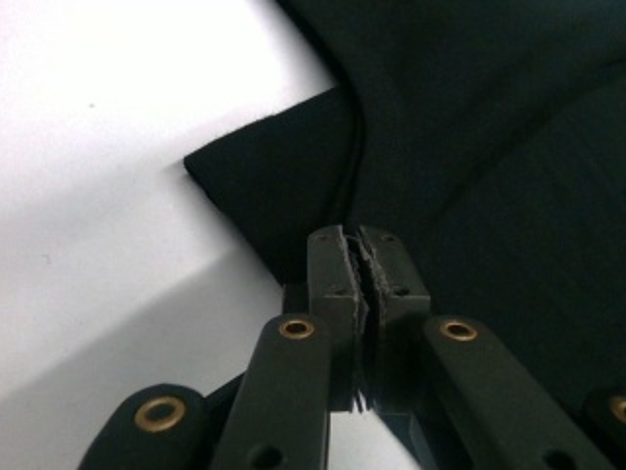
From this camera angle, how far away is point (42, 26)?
14.5cm

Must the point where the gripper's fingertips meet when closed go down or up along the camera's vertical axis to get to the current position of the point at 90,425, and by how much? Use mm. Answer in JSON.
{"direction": "down", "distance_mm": 39}

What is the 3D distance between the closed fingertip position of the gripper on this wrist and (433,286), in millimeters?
53

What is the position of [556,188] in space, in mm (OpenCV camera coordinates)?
(117, -22, 203)

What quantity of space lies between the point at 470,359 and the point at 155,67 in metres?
0.145

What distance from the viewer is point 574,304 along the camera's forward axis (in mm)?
177

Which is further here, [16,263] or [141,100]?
[141,100]

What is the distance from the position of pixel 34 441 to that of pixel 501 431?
102mm

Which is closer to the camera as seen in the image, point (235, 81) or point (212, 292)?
point (212, 292)

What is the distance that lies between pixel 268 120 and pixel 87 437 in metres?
0.111

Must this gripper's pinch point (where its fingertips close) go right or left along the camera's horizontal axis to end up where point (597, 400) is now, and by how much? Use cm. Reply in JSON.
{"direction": "right", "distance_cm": 2.9}

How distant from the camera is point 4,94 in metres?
0.130

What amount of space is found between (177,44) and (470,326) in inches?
5.86

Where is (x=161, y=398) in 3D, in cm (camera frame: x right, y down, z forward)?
(-2.1, 2.3, 5.9)

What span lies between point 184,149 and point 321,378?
106mm

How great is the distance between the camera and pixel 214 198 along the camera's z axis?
136 mm

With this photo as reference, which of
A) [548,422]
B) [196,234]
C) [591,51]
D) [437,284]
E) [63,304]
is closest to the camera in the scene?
[548,422]

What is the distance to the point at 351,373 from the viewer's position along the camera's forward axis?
74 millimetres

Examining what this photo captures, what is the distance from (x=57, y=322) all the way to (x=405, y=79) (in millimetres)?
164

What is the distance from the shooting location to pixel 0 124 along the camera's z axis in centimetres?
12.6

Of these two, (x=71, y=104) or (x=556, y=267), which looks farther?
(x=556, y=267)

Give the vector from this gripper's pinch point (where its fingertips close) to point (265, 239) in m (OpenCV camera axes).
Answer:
(-0.024, -0.006, 0.013)

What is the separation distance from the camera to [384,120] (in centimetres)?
17.2

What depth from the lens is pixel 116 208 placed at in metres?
0.127

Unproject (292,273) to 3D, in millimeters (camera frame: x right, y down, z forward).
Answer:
(-6, 11, 121)

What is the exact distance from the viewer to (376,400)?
0.079m

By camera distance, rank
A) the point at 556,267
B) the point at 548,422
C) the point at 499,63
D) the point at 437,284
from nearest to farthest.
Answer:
the point at 548,422 → the point at 437,284 → the point at 556,267 → the point at 499,63
